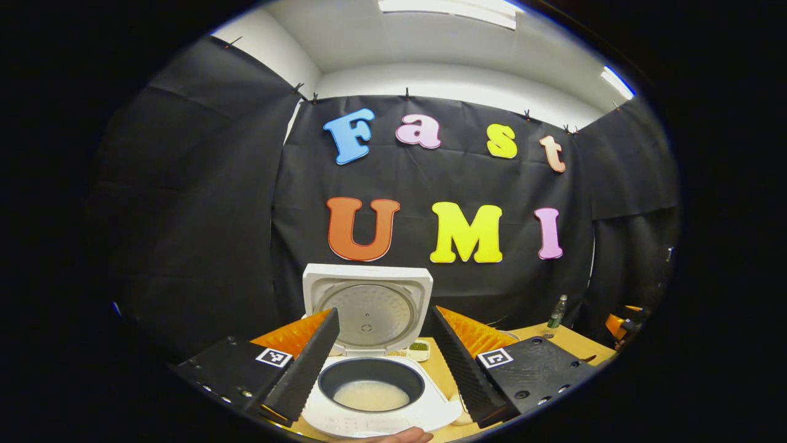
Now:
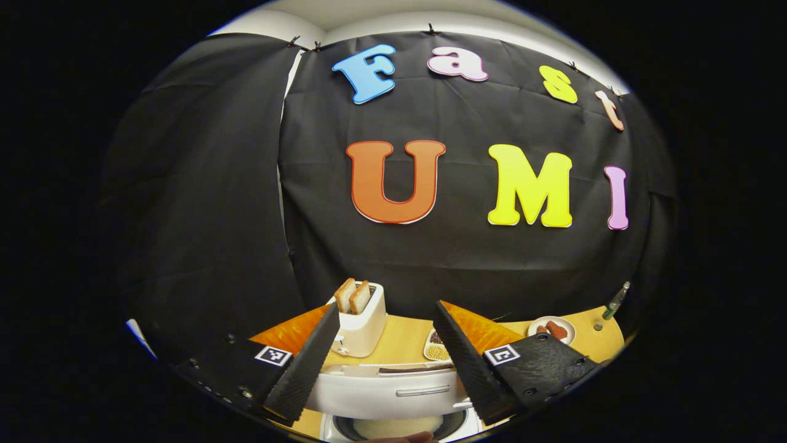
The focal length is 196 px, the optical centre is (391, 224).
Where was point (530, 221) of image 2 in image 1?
[464, 259]
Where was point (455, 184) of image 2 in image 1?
[405, 232]
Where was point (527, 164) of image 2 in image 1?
[462, 216]
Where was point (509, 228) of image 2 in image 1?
[448, 265]
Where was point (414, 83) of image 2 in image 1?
[383, 150]
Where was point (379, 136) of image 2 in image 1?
[352, 194]
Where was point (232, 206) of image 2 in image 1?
[234, 232]
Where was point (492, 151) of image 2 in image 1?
[434, 207]
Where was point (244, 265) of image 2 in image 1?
[236, 282]
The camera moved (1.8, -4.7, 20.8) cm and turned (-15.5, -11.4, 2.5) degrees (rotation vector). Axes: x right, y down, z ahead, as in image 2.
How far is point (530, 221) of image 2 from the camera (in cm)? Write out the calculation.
Match in image 1: (464, 259)
Lens distortion: too large to triangulate
Depth by eye ≈ 54.0 cm
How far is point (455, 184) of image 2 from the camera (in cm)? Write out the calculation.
Match in image 1: (405, 232)
Lens distortion: small
Corrected for the turn = (405, 232) rotated by (15.5, 11.4, -2.5) degrees = (446, 176)
Disparity in x = 446 − 455 = -9 px, too small to triangulate
Depth by eye ≈ 58.3 cm
